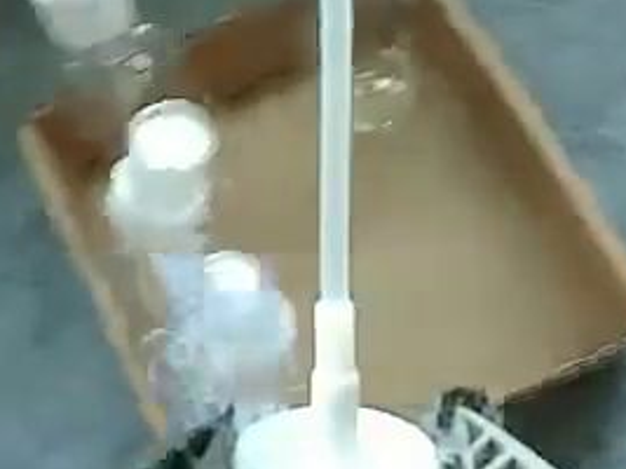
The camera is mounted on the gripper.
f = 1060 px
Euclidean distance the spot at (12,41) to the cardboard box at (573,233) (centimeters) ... 22.8
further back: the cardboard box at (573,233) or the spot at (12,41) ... spot at (12,41)
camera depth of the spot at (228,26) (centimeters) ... 36.3
